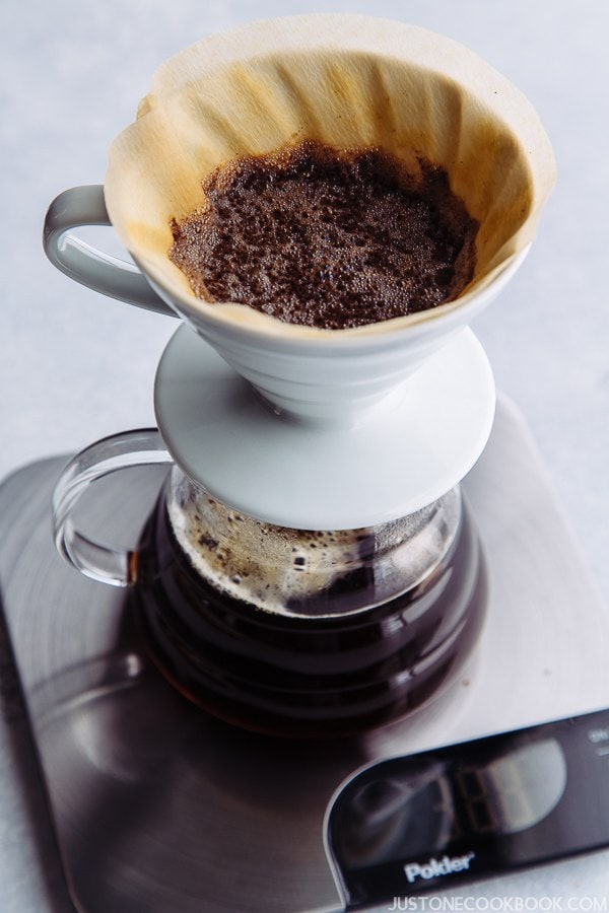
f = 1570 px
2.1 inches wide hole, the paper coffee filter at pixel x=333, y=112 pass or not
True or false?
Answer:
False
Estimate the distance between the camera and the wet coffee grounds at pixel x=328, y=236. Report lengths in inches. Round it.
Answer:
17 inches
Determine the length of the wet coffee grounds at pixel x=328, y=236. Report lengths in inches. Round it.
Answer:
3 inches
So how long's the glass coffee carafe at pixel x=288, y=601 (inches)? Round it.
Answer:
5 inches
